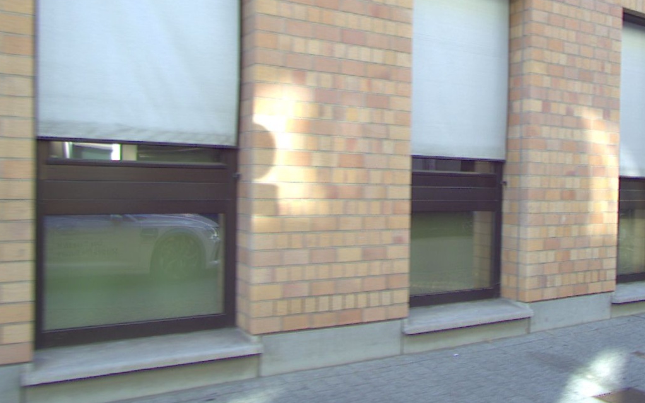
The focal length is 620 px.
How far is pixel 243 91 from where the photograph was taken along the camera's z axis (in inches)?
192

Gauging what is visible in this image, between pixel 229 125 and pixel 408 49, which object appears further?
pixel 408 49

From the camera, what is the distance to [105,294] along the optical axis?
4772 millimetres

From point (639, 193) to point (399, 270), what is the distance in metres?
4.12

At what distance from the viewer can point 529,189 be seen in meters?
6.24

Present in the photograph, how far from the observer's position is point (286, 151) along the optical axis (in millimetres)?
4879

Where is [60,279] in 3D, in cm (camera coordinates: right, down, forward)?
(-189, 54, 463)

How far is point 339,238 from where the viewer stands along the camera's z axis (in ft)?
16.9

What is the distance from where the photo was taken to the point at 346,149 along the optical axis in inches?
202

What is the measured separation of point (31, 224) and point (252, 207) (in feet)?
4.95

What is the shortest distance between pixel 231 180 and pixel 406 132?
1.58 meters

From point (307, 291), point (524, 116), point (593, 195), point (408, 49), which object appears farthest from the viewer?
point (593, 195)

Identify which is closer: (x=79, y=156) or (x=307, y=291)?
(x=79, y=156)

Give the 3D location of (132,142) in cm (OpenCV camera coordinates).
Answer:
(-139, -42, 464)

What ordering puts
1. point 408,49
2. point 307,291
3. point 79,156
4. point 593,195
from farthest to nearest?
point 593,195, point 408,49, point 307,291, point 79,156

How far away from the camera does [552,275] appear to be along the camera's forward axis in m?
6.44

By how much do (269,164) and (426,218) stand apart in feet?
7.14

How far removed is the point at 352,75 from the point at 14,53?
2445 mm

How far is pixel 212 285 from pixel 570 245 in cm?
384

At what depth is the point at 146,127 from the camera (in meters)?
4.67

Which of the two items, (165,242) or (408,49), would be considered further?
(408,49)

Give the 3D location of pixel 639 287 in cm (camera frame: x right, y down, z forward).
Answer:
(388, 101, 739)

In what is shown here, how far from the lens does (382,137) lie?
17.4 ft
